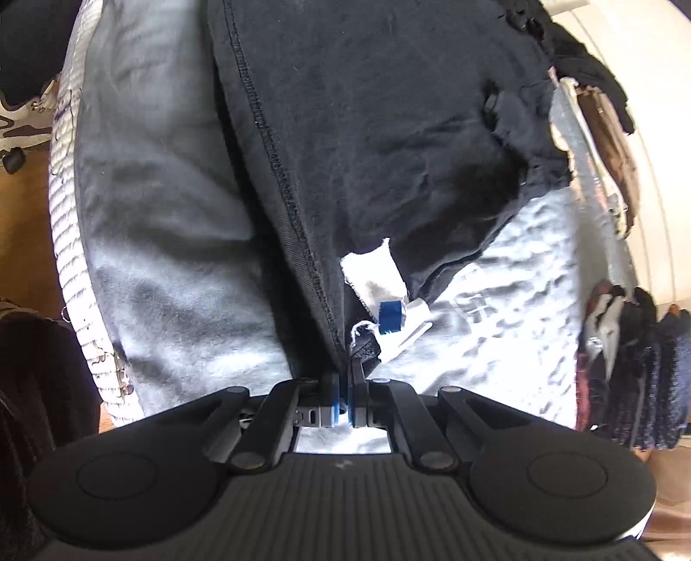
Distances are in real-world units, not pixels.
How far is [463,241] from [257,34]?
23.8 centimetres

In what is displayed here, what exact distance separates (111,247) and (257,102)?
12.0 cm

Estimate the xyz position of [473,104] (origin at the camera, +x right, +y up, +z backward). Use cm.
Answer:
(17.6, 24.9, -35.2)

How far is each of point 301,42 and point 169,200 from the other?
0.153 metres

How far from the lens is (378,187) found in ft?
0.797

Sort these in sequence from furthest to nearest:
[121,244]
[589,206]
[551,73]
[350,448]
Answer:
[551,73] > [589,206] > [350,448] > [121,244]

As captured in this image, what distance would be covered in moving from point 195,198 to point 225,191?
1.8 cm

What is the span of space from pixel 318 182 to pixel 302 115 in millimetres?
50

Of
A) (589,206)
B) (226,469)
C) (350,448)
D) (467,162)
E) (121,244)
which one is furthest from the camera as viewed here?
(589,206)

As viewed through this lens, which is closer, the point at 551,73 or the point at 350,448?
the point at 350,448

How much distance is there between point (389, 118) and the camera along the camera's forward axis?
254mm

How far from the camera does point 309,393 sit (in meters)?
0.108

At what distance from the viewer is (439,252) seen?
0.260m

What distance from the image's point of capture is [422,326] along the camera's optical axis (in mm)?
251

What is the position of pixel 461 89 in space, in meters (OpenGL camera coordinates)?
(0.155, 0.261, -0.337)

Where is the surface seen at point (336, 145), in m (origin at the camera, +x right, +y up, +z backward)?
(-0.004, 0.102, -0.211)

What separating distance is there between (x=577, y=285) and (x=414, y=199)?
0.487 meters

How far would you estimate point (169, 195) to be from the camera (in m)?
0.160

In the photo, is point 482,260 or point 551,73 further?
point 551,73

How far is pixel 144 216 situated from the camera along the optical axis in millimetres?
156

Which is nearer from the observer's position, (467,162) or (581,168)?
(467,162)

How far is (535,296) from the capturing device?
1.242ft

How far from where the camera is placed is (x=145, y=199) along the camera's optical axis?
0.156 metres
